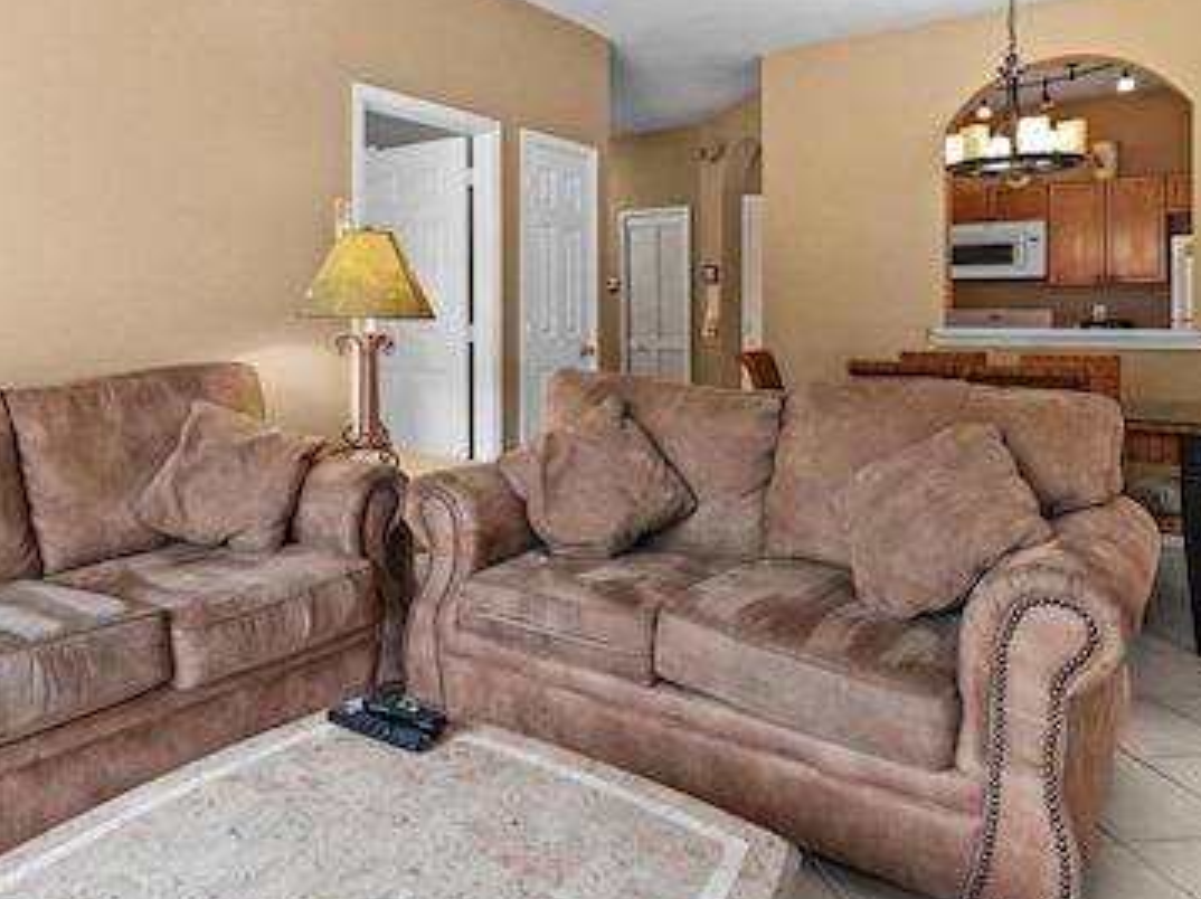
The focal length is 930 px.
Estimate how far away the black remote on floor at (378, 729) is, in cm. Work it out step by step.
Opposite edges: (333, 707), (437, 745)
Physical size ≈ 18.9 cm
Apparent size = √((437 - 333)² + (745 - 707)²) = 111 px
Depth = focal length · physical size / apparent size = 930 · 18.9 / 111 = 158.4 cm
